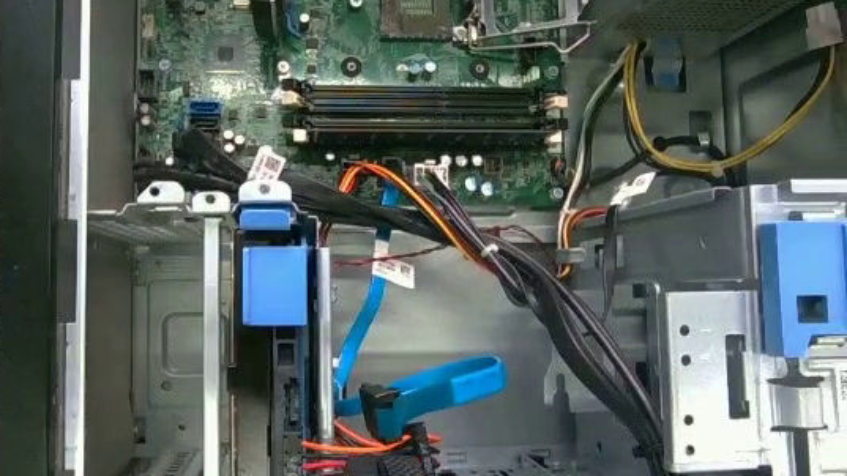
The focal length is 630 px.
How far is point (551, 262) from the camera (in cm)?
36.5
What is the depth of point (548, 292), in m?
0.279
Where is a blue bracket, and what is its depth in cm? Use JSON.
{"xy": [803, 252], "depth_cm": 20.8}
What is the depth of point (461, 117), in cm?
35.3
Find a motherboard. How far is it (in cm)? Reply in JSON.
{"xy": [344, 8], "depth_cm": 36.1}
